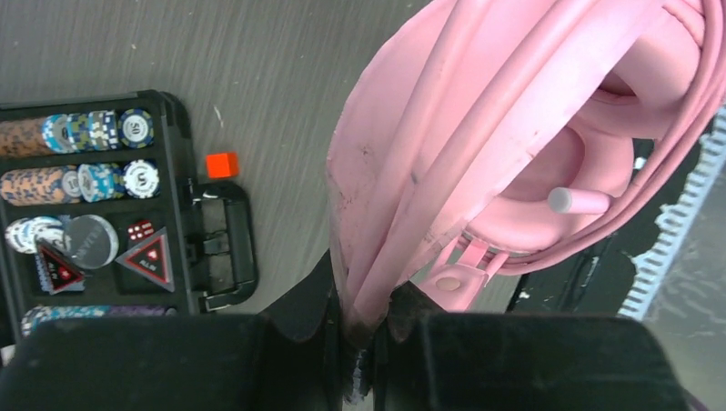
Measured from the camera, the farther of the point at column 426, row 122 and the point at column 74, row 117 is the point at column 74, row 117.
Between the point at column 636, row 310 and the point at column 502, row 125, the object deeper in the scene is the point at column 636, row 310.
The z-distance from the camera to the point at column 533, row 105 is 8.1 cm.
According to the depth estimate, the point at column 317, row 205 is 44.0 cm from the camera.
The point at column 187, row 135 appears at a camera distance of 43.0 cm.
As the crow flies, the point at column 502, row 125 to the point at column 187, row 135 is 41.7 cm.
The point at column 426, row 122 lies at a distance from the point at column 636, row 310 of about 45.3 cm.
